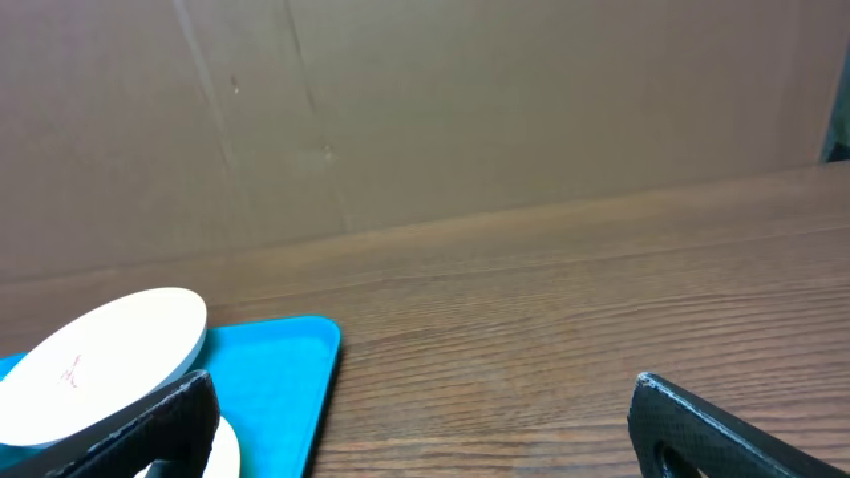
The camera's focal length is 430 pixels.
(1) gripper has to go right for the teal tray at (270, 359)?
Solution: Nope
(2) I need the approach-axis distance from the fingertips to the teal tray. I need it in centimeters.
Solution: 25.1 cm
